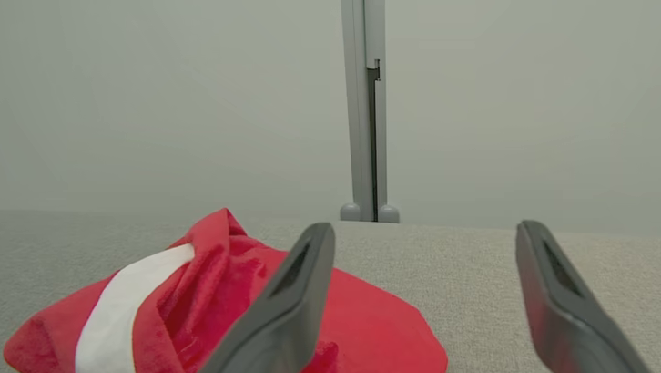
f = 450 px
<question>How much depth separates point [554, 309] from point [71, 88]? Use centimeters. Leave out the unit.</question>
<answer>80.7</answer>
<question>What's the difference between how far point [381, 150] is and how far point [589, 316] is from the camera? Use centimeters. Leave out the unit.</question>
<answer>72.3</answer>
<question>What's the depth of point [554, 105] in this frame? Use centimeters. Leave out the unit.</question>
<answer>68.5</answer>
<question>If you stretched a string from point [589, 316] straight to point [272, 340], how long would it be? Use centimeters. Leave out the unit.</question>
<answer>5.4</answer>
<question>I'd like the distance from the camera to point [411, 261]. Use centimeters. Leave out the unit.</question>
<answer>40.4</answer>
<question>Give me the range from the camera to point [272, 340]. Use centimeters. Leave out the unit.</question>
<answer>7.9</answer>
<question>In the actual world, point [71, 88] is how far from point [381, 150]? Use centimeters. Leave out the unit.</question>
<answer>56.7</answer>
